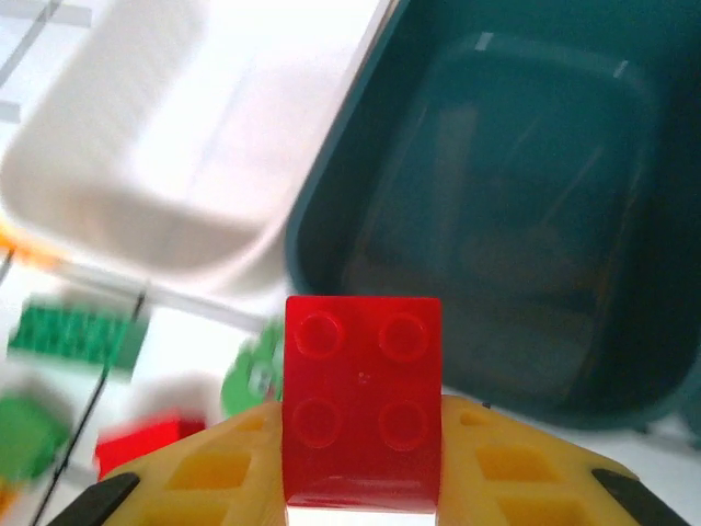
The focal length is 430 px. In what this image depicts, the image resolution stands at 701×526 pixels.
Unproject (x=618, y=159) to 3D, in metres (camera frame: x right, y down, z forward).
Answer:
(0.153, -0.062, 0.245)

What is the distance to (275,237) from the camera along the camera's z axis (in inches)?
7.25

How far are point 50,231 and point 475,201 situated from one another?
8.84 inches

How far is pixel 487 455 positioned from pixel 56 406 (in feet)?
0.823

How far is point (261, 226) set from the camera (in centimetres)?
25.8

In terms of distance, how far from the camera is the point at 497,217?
242 millimetres

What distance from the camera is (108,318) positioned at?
0.754ft

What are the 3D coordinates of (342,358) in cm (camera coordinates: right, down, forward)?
(-0.1, 1.6, 7.5)

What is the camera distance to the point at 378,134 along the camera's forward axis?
23.6 centimetres

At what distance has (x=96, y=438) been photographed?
226mm

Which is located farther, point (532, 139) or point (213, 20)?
point (213, 20)

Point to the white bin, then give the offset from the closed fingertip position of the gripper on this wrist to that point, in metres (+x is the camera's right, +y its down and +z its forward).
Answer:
(164, 143), offset (-0.126, -0.118, 0.196)

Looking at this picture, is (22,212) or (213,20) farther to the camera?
(213,20)

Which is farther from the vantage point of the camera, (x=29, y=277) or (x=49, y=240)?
(x=29, y=277)

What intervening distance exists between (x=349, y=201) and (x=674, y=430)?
0.187 metres

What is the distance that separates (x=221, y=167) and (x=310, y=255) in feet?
0.406

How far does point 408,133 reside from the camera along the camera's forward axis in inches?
10.41

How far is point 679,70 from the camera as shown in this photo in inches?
9.28

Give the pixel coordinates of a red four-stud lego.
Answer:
[363,400]
